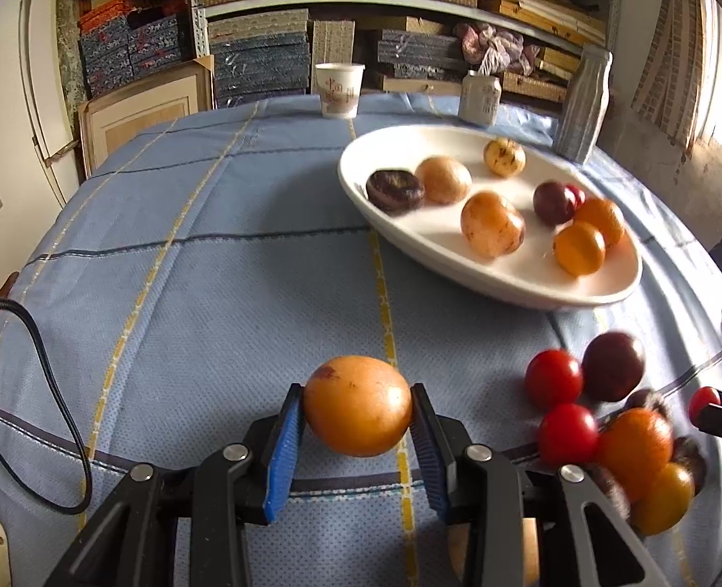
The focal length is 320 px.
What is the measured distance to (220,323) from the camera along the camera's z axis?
6.46 inches

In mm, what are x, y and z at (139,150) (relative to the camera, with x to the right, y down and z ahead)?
(-335, -225, 364)

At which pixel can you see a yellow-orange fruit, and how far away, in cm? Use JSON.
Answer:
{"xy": [358, 414], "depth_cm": 9.8}

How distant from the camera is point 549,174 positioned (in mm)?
282

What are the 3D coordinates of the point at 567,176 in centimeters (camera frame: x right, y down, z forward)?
(21.8, -12.8, 27.0)

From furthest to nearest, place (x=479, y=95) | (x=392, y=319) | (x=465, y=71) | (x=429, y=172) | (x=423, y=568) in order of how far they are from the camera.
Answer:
(x=465, y=71) > (x=479, y=95) > (x=429, y=172) > (x=392, y=319) > (x=423, y=568)

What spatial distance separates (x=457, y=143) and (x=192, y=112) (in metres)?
1.117

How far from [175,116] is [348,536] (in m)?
1.346

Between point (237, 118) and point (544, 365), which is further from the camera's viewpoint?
point (237, 118)

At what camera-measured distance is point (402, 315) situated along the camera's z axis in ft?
0.570

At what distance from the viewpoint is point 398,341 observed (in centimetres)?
16.2

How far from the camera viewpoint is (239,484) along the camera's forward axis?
6.6cm

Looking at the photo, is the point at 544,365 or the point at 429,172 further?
the point at 429,172

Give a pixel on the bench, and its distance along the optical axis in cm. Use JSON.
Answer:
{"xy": [205, 284], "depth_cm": 18.4}

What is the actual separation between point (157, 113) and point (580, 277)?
1370 mm

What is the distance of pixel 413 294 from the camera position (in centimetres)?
18.4

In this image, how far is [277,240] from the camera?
0.702 feet

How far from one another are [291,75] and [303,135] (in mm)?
977

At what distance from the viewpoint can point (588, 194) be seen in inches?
9.87
